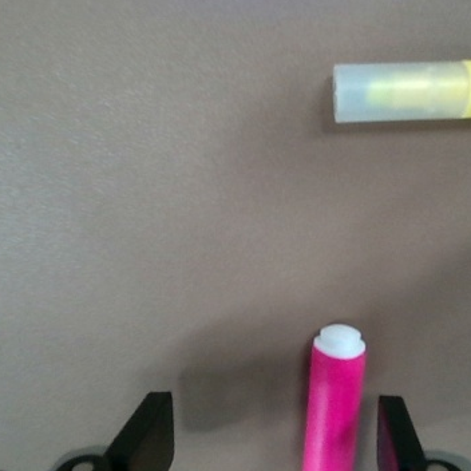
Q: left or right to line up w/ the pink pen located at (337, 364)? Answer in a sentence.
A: In the photo, the pink pen is found to the right of the gripper.
